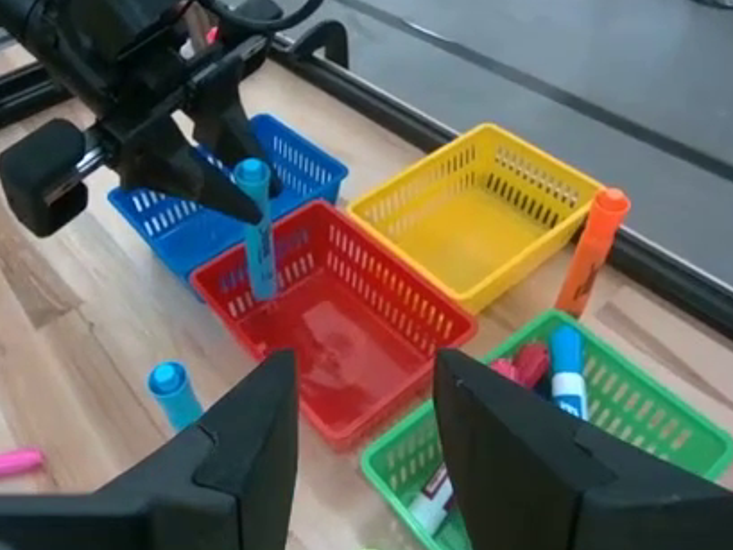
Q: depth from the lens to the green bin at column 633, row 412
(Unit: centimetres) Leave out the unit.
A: 33
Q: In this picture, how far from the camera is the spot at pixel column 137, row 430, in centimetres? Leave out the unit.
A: 36
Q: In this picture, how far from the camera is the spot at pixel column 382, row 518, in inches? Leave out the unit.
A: 13
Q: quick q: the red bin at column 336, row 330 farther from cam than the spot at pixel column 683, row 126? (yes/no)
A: no
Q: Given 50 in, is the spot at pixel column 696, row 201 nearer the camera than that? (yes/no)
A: no
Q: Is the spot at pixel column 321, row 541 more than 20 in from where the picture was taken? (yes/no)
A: no
